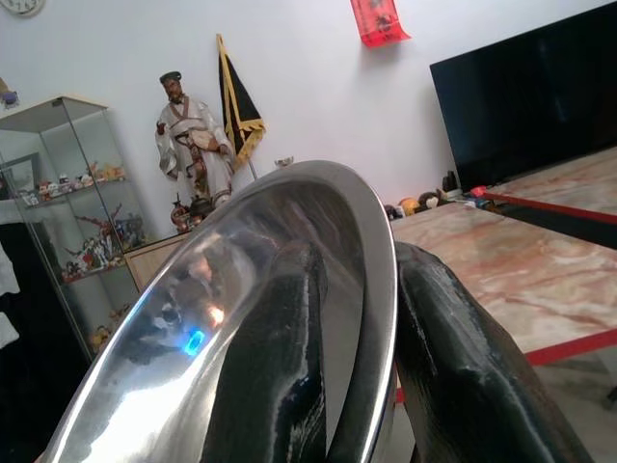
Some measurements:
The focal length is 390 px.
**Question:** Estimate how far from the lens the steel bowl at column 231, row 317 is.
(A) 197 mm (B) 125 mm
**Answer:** (A) 197 mm

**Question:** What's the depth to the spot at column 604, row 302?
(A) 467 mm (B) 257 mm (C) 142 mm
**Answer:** (A) 467 mm

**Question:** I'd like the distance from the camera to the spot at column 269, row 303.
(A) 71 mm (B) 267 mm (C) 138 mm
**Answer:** (A) 71 mm

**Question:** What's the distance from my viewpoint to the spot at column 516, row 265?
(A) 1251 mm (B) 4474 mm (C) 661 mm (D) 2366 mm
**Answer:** (C) 661 mm

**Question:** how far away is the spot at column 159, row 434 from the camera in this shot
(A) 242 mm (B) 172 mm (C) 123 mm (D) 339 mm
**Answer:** (B) 172 mm

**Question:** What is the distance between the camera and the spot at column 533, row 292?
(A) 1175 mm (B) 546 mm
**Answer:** (B) 546 mm

